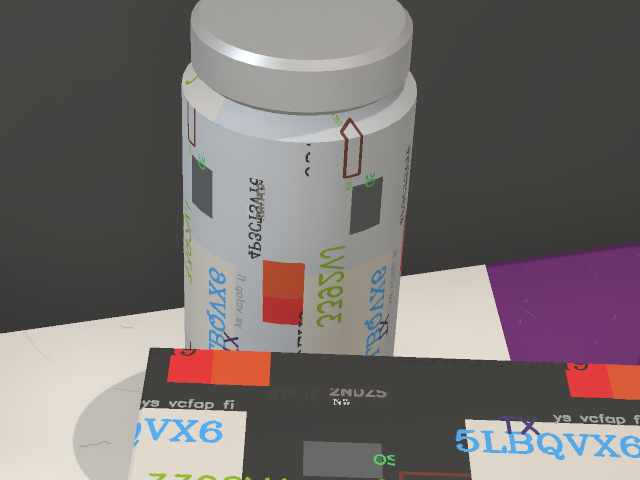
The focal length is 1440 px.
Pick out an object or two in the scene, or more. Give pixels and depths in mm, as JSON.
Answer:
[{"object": "jar", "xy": [296, 174], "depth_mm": 354}]

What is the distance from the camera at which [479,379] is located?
0.338 meters

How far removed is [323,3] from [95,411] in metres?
0.148

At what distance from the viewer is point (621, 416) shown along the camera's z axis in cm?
32.9

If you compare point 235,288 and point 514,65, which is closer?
point 235,288

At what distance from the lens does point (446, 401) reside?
33.1cm

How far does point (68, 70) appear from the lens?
421 mm

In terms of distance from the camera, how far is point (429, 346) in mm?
470

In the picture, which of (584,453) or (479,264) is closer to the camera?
(584,453)

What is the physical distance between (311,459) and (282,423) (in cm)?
1.3

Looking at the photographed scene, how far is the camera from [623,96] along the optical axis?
1.595ft

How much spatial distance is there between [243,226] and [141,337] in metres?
0.113

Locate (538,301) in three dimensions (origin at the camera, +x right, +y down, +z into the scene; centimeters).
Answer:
(7.5, 2.1, 49.6)

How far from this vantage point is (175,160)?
0.449m

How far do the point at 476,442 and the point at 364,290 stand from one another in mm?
74

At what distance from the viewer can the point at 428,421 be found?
0.325 m

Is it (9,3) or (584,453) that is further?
(9,3)

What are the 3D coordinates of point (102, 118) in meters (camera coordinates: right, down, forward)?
(-0.065, -0.036, 0.433)
